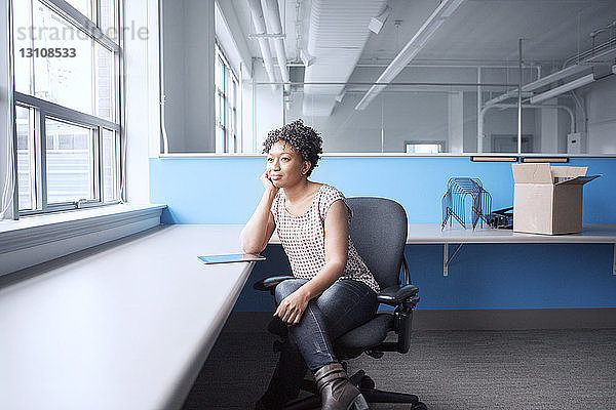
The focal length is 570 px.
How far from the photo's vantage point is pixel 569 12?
21.5 feet

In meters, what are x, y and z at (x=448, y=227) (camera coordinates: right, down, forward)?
(0.73, 0.11, 2.95)

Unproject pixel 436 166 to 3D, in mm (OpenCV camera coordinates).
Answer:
(715, -214, 3143)

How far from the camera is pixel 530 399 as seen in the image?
7.41ft

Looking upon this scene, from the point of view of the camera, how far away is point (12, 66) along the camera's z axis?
6.35 ft

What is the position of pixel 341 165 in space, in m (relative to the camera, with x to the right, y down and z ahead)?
(0.18, -0.22, 3.13)

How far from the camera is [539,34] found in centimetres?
725

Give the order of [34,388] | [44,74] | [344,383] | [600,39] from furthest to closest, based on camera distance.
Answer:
[600,39] > [44,74] > [344,383] > [34,388]

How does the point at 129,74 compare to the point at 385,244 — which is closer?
the point at 385,244

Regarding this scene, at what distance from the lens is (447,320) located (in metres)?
3.23

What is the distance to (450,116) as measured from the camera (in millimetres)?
6617

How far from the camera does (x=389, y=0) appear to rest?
232 inches

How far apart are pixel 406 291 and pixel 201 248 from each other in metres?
0.79

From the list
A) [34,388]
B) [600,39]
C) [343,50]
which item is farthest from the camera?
[600,39]

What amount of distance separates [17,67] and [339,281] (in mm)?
1410

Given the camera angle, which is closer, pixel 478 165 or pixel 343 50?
pixel 478 165

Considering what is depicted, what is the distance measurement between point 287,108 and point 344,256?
4.39 metres

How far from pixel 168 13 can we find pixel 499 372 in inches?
104

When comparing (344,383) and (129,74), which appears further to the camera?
(129,74)

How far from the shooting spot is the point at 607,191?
10.4 ft

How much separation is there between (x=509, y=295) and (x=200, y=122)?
2.22 metres

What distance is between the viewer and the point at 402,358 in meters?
2.80

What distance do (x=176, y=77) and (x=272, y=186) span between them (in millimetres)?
1724
